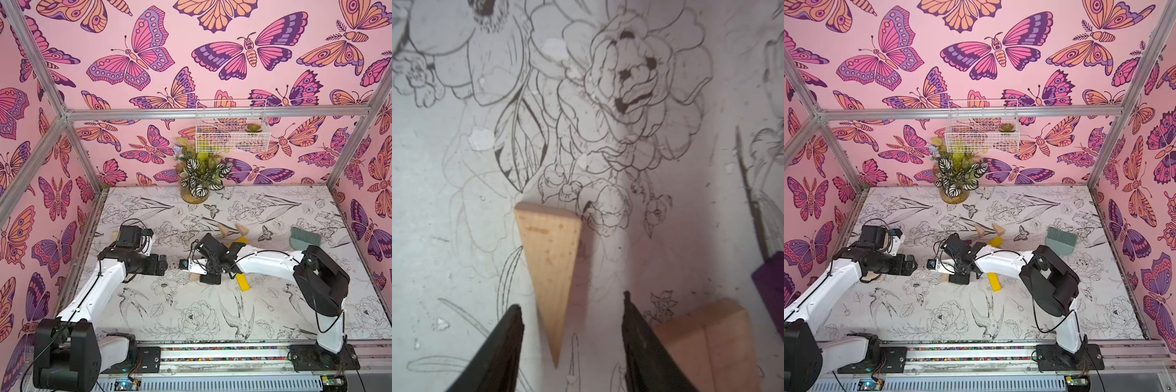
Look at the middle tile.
**Question:** Is 0.54 inches more than the distance from the fingertips to the wooden wedge at (552, 258)?
A: Yes
B: No
**Answer:** B: No

